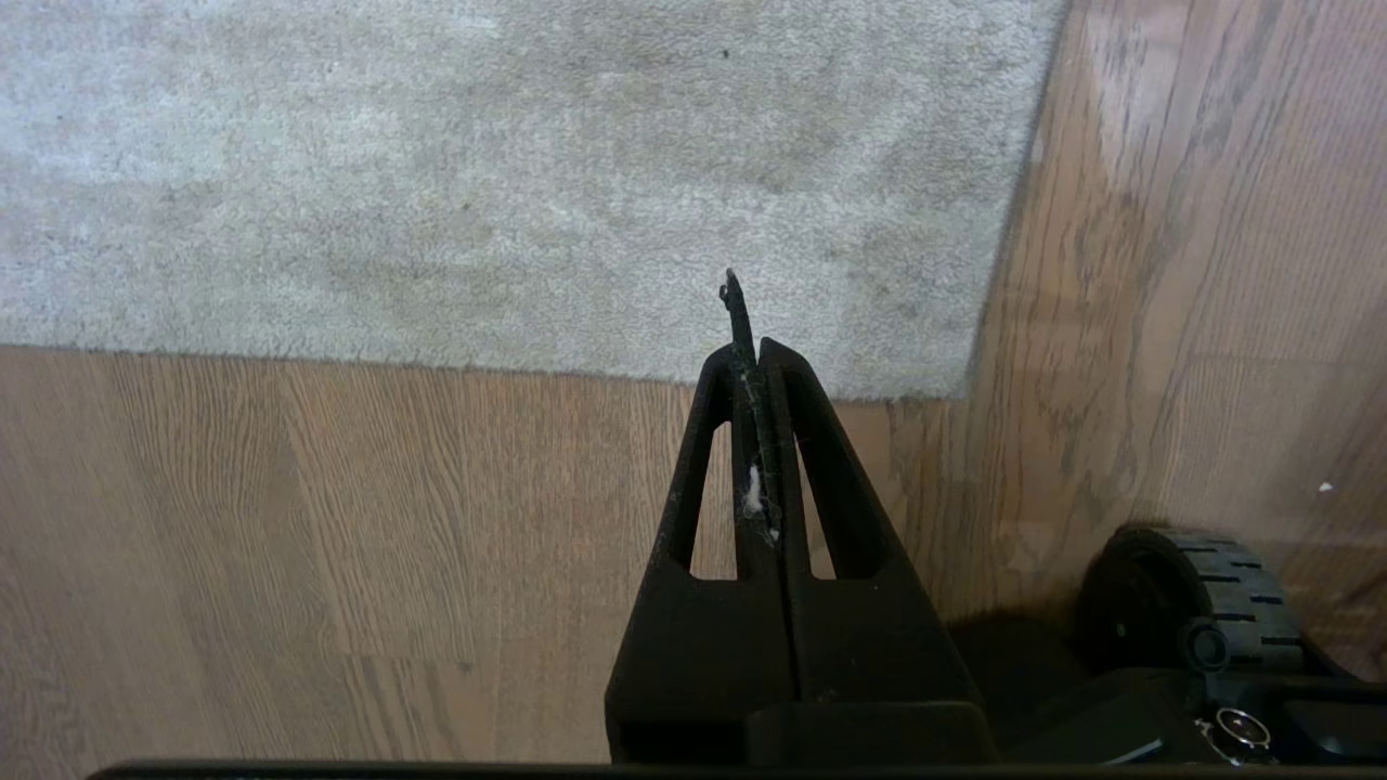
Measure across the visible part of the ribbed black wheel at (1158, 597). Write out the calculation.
Real size: about 13.6 cm
Endpoints: (1081, 596), (1285, 601)
Apparent size = sqrt((1285 - 1081)^2 + (601 - 596)^2) = 204 px
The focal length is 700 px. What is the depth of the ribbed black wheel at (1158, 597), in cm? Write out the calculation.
Distance from the camera = focal length * real size / apparent size = 700 * 13.6 / 204 = 46.7 cm
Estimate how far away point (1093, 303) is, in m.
0.459
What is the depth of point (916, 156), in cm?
41.1
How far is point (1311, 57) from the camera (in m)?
0.394
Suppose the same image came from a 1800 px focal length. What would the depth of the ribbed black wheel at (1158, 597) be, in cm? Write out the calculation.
Distance from the camera = focal length * real size / apparent size = 1800 * 13.6 / 204 = 120.0 cm
